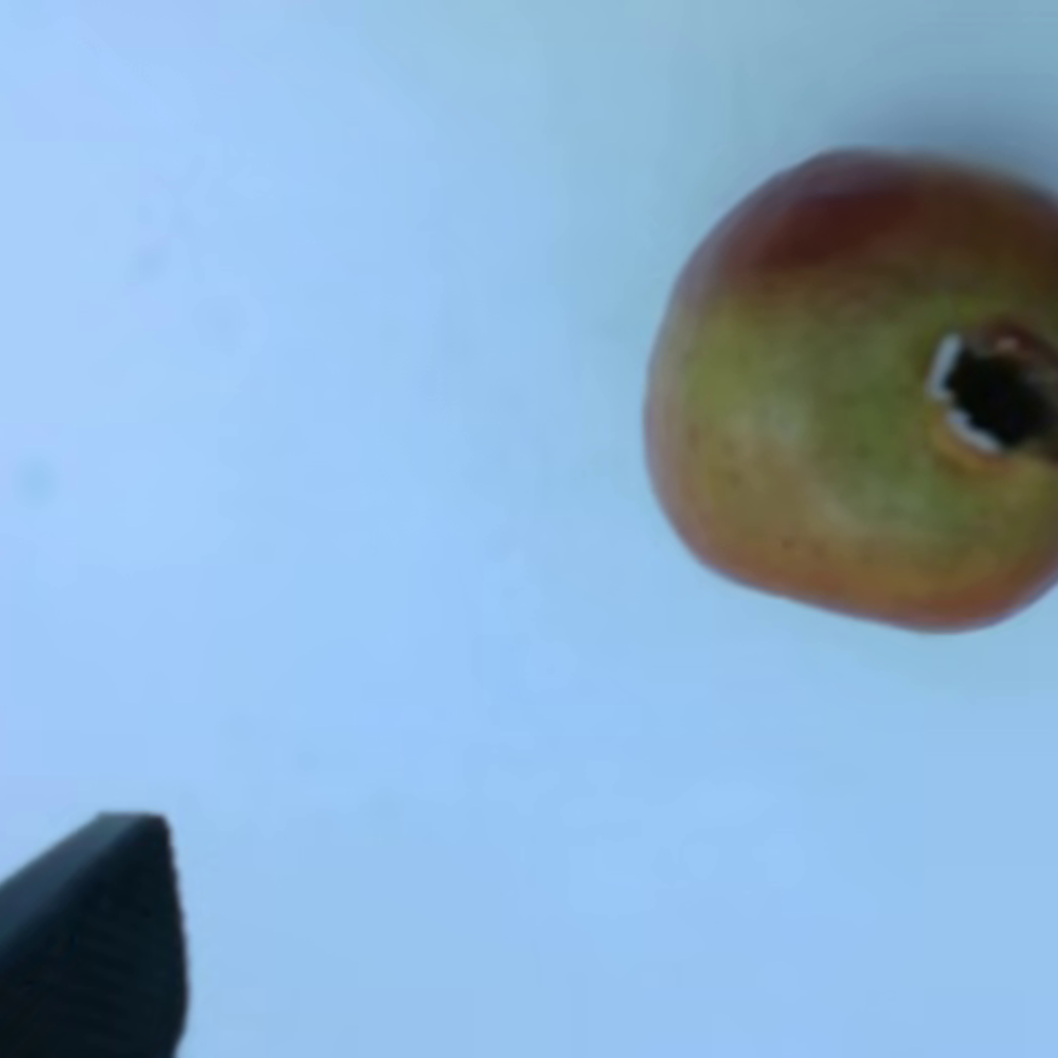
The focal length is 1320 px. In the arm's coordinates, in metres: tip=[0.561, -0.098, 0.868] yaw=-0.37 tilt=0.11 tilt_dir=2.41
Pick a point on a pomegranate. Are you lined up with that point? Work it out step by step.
Pomegranate: pixel (902, 386)
Where the gripper would land: (723, 550)
Gap right in the image: about 0.024 m
Gap up in the image: about 0.027 m
Image right, in the arm's axes = (cos(yaw), sin(yaw)) = (cos(-0.37), sin(-0.37)) = (0.932, -0.362)
Image up, in the arm's axes = (-sin(yaw), cos(yaw)) = (0.362, 0.932)
Move = gap right * image right + gap up * image up = 0.024 * (0.932, -0.362) + 0.027 * (0.362, 0.932) = (0.032, 0.016) m
New position = tip + move = (0.561, -0.098) + (0.032, 0.016) = (0.593, -0.082) m
Length of the move = sqrt(0.032^2 + 0.016^2) = 0.036 m
Lined up (within 0.02 m)? 0.036 >= 0.02, so no
